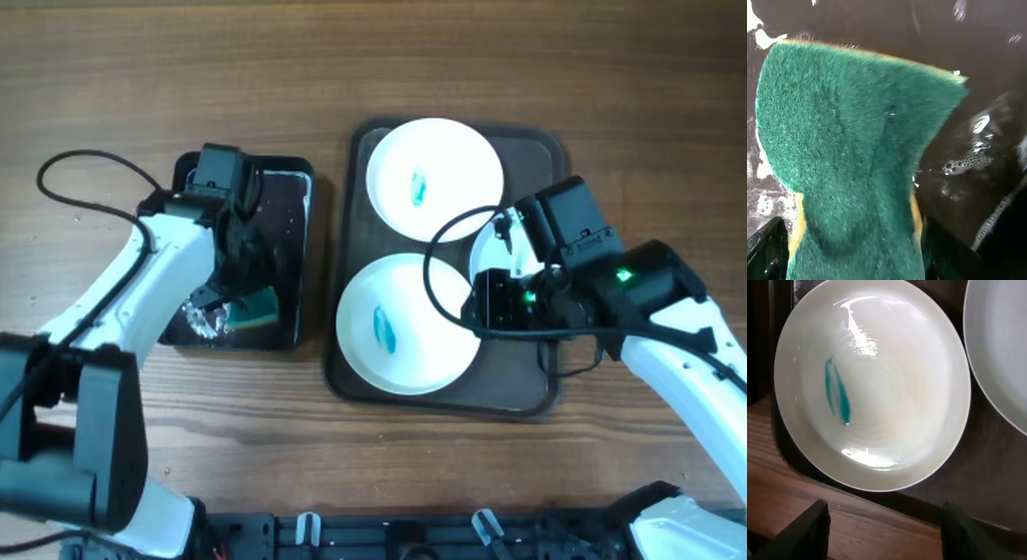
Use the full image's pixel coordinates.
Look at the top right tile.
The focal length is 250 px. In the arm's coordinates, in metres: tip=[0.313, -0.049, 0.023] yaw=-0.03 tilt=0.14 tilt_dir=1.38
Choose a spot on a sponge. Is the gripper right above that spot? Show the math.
Sponge: pixel (854, 133)
Spot straight below the gripper: (852, 215)
Offset right in the picture ≈ 0.001 m
Offset up in the picture ≈ 0.033 m
Picture right, in the arm's axes = (cos(yaw), sin(yaw)) = (cos(-0.03), sin(-0.03)) = (1.000, -0.030)
Picture up, in the arm's axes = (-sin(yaw), cos(yaw)) = (0.030, 1.000)
Move = offset right · picture right + offset up · picture up = 0.001 · (1.000, -0.030) + 0.033 · (0.030, 1.000) = (0.002, 0.033) m
Goal = tip + move = (0.313, -0.049) + (0.002, 0.033) = (0.315, -0.016) m
Distance to move = √(0.002² + 0.033²) = 0.033 m
Lined up (within 0.02 m)? 0.033 ≥ 0.02, so no
